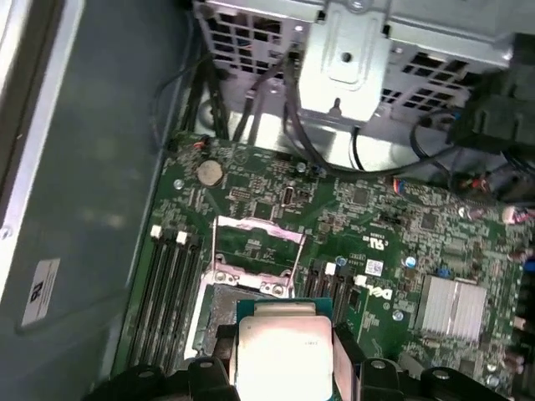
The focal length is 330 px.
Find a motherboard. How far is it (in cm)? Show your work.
Pixel: (216, 246)
Endpoints: (140, 252), (521, 284)
Apparent size = √((521 - 140)² + (284 - 252)²) = 382 px
Actual size ≈ 30.6 cm
Distance = focal length · actual size / apparent size = 330 · 30.6 / 382 = 26.4 cm
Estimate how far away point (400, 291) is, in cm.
26.3
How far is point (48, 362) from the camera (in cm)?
17.7
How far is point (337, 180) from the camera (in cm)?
27.0
